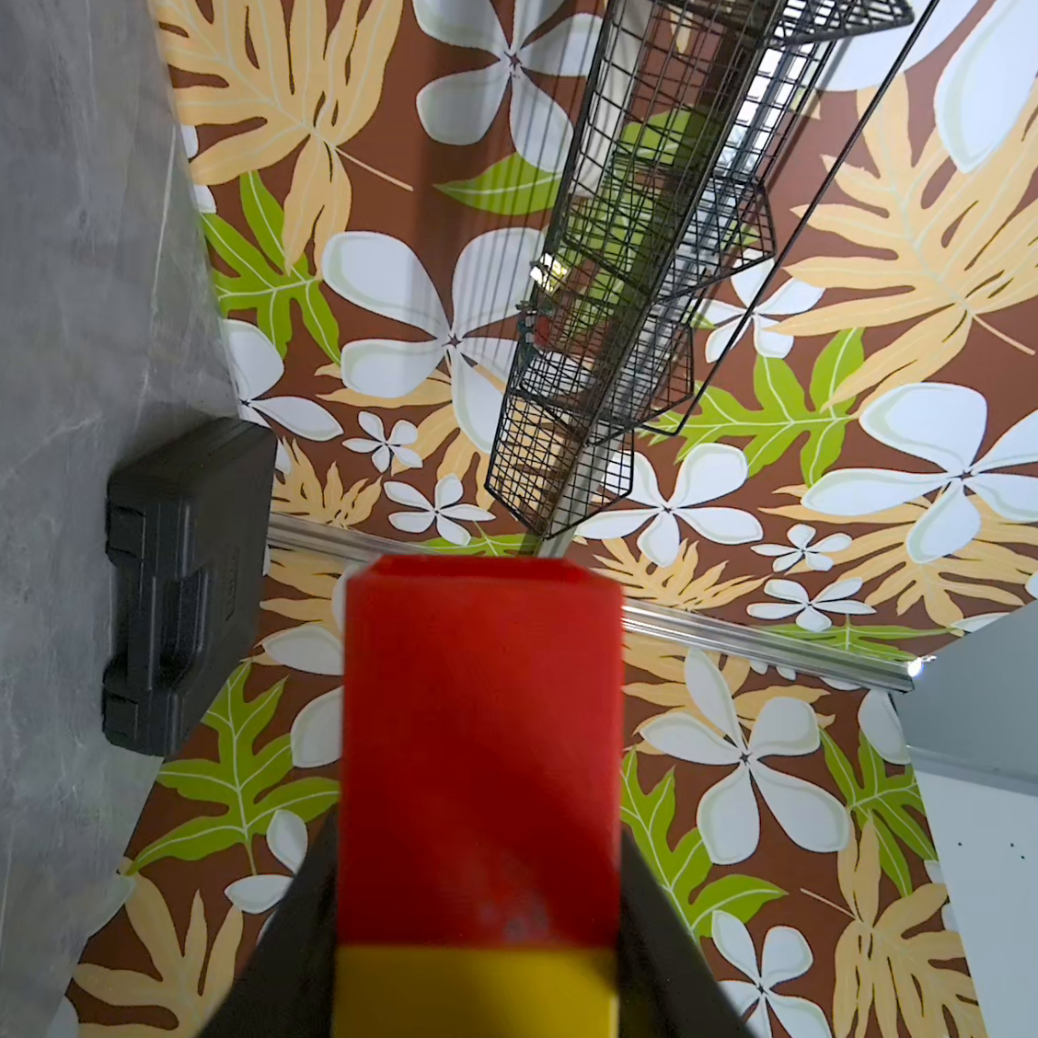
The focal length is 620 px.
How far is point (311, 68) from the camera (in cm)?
43.5
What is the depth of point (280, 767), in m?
0.731
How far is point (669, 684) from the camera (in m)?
0.859
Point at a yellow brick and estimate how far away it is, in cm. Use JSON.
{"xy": [419, 996], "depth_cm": 7.0}
